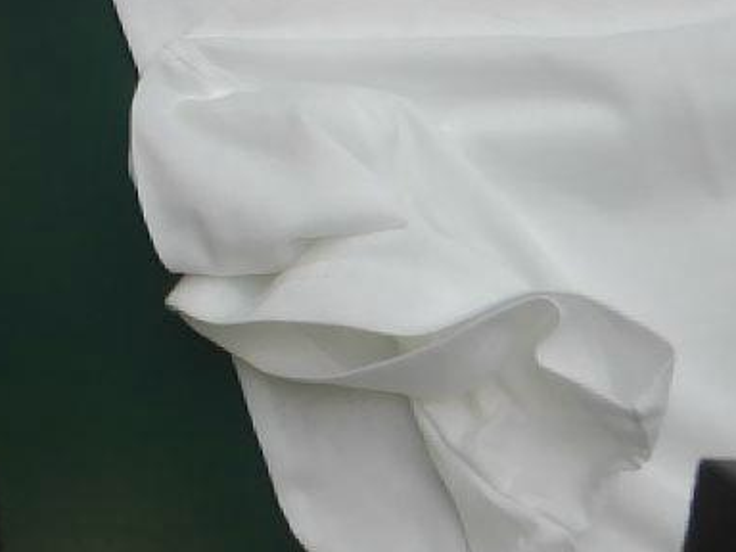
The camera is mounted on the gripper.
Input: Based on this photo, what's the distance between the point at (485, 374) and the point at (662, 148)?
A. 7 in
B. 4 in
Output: B. 4 in
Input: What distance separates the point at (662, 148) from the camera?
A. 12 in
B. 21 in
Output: A. 12 in
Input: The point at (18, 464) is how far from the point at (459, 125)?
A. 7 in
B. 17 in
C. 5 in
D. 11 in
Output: A. 7 in
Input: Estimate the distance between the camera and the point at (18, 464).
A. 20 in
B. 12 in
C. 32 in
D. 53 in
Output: B. 12 in
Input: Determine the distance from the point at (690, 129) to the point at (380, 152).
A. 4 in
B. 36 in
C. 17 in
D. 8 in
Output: A. 4 in
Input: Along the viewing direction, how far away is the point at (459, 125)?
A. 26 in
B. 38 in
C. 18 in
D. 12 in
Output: D. 12 in
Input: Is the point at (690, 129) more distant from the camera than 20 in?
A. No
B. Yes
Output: A. No
